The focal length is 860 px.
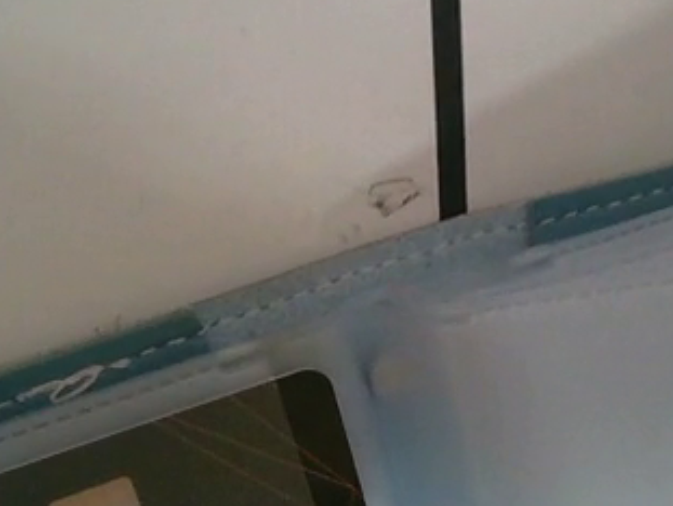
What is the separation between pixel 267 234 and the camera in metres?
0.10

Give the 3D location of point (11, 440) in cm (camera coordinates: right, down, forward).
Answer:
(-3.3, 1.9, 9.0)

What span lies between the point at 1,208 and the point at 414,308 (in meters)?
0.04

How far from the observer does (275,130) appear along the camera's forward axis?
0.10 meters

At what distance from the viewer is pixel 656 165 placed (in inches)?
4.64

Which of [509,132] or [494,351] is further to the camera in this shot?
[509,132]

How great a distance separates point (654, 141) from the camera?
11.7 cm

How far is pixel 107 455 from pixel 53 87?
38 millimetres

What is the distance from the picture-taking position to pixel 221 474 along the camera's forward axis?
94mm

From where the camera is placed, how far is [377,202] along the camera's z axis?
0.347ft

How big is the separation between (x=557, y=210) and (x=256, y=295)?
4.1 cm

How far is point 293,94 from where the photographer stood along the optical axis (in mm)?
102

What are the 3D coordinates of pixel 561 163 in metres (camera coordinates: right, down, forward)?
(0.030, -0.012, 0.113)

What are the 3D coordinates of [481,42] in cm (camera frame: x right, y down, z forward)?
(1.8, -2.6, 10.8)

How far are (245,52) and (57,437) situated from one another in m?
0.05

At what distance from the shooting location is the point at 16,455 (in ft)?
0.29

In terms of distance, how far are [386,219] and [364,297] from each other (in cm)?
1.4

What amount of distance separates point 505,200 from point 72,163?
0.05 meters

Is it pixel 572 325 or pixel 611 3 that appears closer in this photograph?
pixel 572 325

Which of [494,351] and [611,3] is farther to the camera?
[611,3]

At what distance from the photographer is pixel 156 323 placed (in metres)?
0.10
